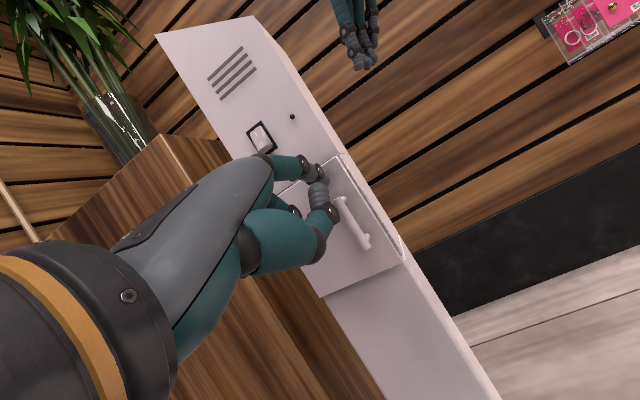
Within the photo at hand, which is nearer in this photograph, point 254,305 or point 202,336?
point 202,336

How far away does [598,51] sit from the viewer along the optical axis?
0.455 metres

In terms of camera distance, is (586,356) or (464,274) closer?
(586,356)

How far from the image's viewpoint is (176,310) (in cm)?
6.6

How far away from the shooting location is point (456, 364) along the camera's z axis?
0.797 ft

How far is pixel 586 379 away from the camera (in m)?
0.345

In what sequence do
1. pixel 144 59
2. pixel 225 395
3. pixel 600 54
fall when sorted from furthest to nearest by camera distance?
pixel 144 59, pixel 600 54, pixel 225 395

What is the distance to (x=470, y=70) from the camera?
50.6cm

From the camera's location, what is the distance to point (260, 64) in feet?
0.788

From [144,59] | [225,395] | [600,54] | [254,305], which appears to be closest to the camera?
[254,305]

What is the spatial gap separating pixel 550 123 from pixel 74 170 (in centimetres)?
113.3

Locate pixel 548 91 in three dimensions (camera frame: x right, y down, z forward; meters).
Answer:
(0.451, -0.214, 0.482)

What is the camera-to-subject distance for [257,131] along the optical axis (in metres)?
0.247

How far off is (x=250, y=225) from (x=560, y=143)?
0.657m

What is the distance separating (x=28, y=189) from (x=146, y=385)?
2.615 feet

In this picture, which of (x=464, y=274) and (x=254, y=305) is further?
(x=464, y=274)

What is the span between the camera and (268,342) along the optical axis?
0.368 metres

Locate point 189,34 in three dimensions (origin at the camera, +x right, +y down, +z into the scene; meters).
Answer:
(-0.135, -0.171, 0.252)

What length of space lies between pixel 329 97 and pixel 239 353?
543 mm

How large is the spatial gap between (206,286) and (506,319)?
25.13 inches

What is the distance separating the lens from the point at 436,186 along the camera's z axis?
55.7 centimetres

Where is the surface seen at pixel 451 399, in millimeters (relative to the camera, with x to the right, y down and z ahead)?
(134, 204, 250)

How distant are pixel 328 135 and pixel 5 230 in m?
0.707
